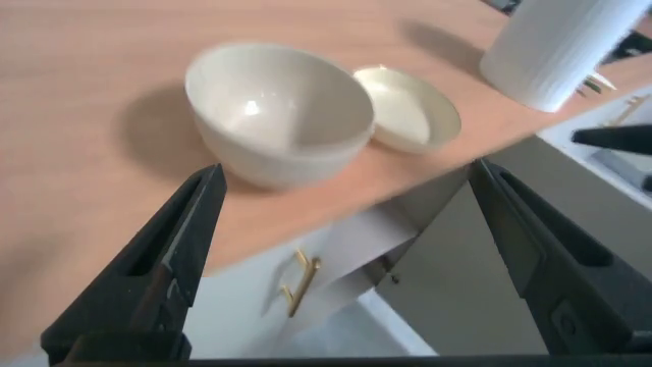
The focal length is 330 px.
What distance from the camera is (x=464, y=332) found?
79.1 centimetres

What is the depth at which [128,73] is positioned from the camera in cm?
33.9

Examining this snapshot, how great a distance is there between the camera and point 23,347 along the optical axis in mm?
154

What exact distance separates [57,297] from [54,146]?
13.0 cm

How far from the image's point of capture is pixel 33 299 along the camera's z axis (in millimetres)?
169

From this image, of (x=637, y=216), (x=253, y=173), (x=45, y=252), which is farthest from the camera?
(x=637, y=216)

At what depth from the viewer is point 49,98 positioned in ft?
0.93

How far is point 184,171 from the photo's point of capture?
258 mm

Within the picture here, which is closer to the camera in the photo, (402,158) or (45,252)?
(45,252)

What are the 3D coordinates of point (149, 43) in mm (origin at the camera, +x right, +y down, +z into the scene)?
(-211, -172, 395)

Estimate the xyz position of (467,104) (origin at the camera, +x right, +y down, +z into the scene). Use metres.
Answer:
(0.218, -0.125, 0.501)

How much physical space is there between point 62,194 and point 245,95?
0.17 m

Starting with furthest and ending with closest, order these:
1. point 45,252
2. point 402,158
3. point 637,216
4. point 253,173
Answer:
point 637,216 → point 402,158 → point 253,173 → point 45,252

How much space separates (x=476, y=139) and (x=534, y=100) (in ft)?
0.57

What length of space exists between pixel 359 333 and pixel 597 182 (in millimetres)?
769

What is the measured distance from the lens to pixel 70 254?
19.0cm

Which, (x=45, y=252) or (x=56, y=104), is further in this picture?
(x=56, y=104)

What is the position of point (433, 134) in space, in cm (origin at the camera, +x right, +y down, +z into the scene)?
(13.4, -6.5, 40.6)

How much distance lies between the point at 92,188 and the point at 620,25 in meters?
0.61

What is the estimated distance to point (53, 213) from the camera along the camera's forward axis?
0.21 m

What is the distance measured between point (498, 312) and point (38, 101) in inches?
31.98

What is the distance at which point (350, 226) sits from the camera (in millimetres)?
730

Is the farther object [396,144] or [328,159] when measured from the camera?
[396,144]
